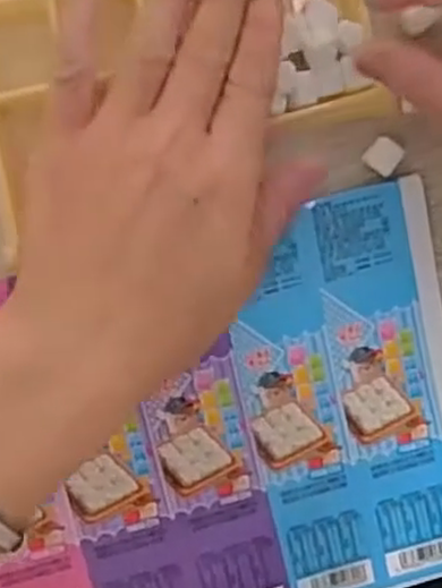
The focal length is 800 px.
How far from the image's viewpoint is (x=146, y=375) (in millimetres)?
262

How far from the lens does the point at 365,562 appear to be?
34.8cm

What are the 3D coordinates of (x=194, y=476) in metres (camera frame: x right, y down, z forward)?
(-0.011, 0.076, 0.333)

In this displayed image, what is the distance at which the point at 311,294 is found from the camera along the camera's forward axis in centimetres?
33.1

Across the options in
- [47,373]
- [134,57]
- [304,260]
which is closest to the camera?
[47,373]

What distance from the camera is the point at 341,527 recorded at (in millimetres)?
345

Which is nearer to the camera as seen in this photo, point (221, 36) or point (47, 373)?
point (47, 373)

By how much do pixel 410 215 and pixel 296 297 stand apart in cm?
5.8

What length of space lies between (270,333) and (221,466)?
59 millimetres

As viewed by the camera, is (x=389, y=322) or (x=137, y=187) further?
(x=389, y=322)

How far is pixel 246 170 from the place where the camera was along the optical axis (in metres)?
0.270

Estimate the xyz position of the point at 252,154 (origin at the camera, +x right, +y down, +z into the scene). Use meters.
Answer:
(0.011, -0.047, 0.271)

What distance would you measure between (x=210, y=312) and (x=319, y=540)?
132 millimetres

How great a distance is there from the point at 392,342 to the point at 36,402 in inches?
6.31

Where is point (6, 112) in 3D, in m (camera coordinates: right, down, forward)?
(-0.080, -0.067, 0.297)

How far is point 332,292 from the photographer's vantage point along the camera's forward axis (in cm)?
33.2

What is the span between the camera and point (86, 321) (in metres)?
0.251

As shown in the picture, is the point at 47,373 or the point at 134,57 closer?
the point at 47,373

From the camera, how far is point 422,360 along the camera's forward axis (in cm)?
34.3

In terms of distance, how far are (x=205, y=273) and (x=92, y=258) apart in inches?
1.54

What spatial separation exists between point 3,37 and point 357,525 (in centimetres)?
24.5

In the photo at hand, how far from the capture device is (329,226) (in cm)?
32.7

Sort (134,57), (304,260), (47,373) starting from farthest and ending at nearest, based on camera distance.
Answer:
(304,260) → (134,57) → (47,373)
